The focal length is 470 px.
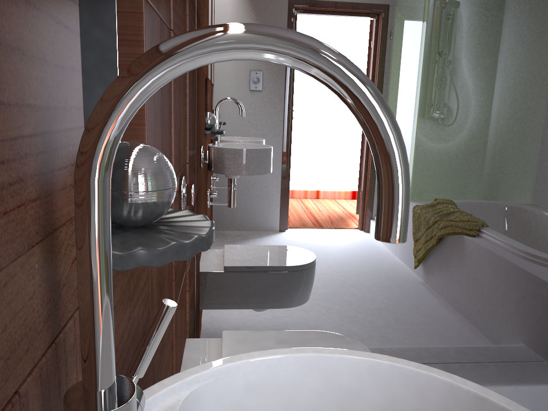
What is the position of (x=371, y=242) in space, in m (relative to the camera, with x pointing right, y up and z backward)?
(0.37, -0.14, -1.78)

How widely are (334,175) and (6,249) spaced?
1.50 m

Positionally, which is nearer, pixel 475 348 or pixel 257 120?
pixel 257 120

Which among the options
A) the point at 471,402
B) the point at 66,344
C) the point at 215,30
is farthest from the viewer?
the point at 471,402

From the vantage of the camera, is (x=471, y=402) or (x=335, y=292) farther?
(x=335, y=292)

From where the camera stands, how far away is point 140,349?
328 mm

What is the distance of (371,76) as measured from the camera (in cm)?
165

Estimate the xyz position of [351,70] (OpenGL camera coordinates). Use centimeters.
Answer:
(4, 7, -25)

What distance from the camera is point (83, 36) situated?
68 centimetres

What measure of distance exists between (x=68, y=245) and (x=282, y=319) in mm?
1511

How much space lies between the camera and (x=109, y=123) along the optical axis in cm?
25

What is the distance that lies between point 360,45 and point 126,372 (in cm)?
137

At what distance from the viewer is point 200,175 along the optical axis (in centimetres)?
167

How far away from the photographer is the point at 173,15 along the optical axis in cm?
100

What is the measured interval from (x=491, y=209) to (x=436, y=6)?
2.52 ft

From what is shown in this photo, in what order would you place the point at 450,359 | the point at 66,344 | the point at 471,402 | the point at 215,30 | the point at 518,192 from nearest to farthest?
the point at 215,30, the point at 66,344, the point at 471,402, the point at 518,192, the point at 450,359

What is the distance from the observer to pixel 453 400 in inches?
18.3

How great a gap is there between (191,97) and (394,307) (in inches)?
43.2

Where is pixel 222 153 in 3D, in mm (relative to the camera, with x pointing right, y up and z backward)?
(-179, 182, -1659)

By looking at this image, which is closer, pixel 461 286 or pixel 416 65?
pixel 416 65

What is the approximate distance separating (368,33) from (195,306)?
1.15 meters

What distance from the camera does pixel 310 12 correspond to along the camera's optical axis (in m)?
1.59

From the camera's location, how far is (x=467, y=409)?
46 cm
